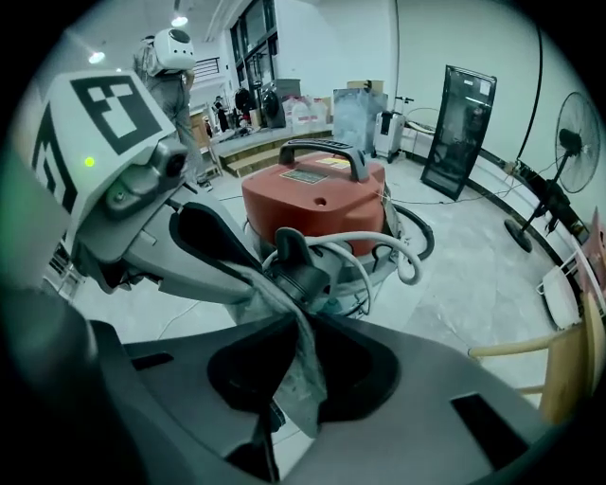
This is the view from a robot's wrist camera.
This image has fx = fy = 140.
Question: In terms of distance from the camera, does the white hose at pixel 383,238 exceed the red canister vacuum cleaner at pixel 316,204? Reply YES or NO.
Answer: NO

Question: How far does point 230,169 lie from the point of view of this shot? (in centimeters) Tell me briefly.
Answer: The distance between the lens and point 230,169 is 138.7 cm.

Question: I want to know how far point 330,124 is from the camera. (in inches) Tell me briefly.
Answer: Point 330,124 appears at a camera distance of 81.7 in.

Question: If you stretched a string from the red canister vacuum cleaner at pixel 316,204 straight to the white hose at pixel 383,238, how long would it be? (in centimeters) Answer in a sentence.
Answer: A straight line from the red canister vacuum cleaner at pixel 316,204 to the white hose at pixel 383,238 would be 7.0 cm long.

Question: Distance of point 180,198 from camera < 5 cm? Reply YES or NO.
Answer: NO

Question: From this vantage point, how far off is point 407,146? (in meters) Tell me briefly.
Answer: The camera sees point 407,146 at a depth of 1.461 m.

